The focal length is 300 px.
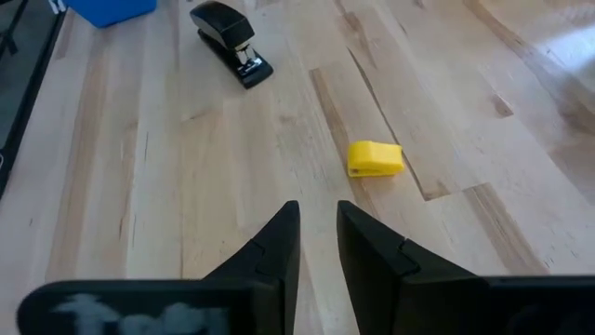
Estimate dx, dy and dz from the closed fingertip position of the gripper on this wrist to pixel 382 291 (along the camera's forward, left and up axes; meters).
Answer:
(-0.041, -0.009, -0.010)

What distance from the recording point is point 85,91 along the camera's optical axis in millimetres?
348

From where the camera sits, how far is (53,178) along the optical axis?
0.944 feet

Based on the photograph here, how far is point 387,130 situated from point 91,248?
0.829 feet

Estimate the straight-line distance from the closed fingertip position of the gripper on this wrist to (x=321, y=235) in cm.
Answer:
10.0

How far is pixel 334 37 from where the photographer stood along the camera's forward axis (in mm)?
303

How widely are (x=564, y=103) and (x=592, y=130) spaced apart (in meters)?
0.026

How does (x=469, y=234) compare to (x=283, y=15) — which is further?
(x=283, y=15)

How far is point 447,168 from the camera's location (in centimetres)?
21.0

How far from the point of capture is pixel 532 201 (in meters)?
0.188

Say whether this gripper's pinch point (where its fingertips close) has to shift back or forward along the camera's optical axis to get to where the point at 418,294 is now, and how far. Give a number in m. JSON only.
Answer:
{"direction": "back", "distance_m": 0.055}

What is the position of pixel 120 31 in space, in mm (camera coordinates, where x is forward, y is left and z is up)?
(399, 235, 180)

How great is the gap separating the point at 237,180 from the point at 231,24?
0.132 metres

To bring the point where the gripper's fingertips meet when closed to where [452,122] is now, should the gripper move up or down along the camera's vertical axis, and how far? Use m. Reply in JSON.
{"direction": "up", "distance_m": 0.052}

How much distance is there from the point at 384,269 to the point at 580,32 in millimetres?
306

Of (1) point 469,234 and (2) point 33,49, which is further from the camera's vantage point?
(2) point 33,49

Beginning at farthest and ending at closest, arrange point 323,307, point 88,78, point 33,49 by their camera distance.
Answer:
point 33,49 → point 88,78 → point 323,307

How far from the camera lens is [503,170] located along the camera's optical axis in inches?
7.91

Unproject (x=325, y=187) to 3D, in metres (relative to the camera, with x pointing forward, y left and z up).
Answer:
(0.223, -0.022, -0.016)

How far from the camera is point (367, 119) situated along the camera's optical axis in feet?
0.804

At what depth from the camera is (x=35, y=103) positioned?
35.6 centimetres

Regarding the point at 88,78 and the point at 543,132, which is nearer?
the point at 543,132

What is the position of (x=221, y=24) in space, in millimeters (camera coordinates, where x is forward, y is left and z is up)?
(261, 65, 123)

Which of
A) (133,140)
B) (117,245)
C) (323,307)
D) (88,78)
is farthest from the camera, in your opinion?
(88,78)

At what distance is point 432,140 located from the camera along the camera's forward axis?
223 mm

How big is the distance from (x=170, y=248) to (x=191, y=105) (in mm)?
142

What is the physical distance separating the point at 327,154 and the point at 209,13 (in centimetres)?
18.1
